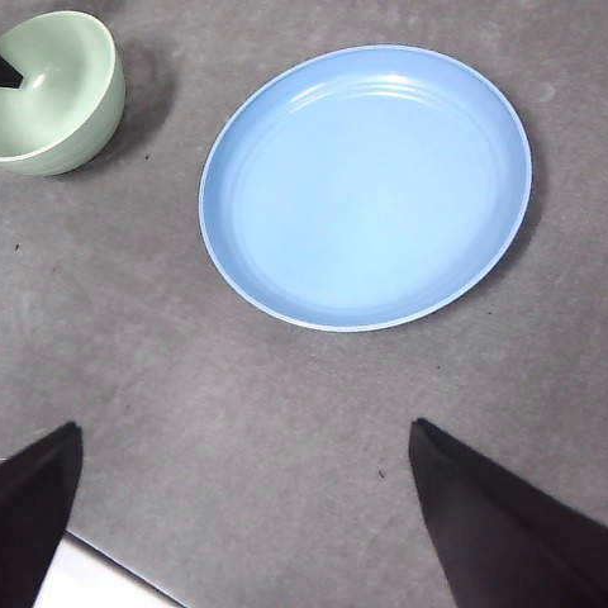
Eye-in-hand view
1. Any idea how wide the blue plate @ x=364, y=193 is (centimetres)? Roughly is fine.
20 centimetres.
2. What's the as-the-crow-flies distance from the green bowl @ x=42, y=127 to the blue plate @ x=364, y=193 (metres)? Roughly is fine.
0.27 metres.
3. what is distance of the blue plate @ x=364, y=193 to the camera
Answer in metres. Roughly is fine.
0.37 metres.
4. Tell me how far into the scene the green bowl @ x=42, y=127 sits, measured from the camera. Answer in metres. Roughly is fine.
0.47 metres.
